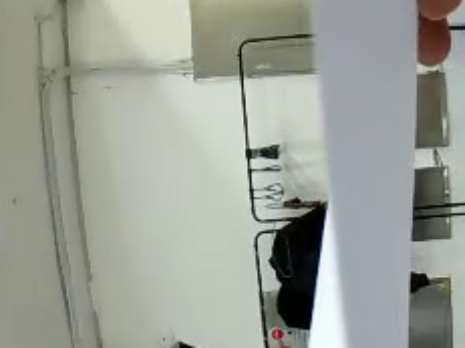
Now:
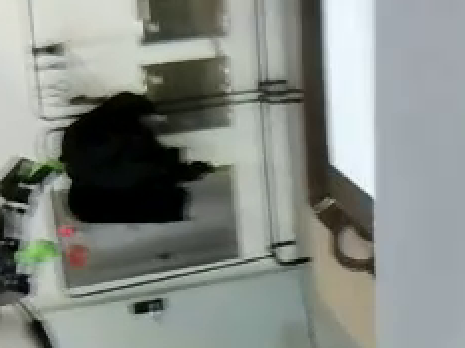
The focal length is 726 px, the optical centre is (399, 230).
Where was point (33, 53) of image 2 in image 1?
[247, 154]
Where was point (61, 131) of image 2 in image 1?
[272, 234]
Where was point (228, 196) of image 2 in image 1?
[443, 308]
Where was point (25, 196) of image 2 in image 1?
out of view
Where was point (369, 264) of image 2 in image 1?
out of view
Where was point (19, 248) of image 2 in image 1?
out of view
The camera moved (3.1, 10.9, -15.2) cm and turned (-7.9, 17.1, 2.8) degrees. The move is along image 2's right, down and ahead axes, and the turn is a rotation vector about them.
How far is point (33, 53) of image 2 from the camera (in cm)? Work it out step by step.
Match in image 1: (247, 154)
Lens distortion: too large to triangulate
Depth by eye ≈ 372.8 cm
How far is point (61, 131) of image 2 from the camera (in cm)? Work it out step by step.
Match in image 1: (272, 234)
Lens distortion: too large to triangulate
Depth by eye ≈ 392.2 cm
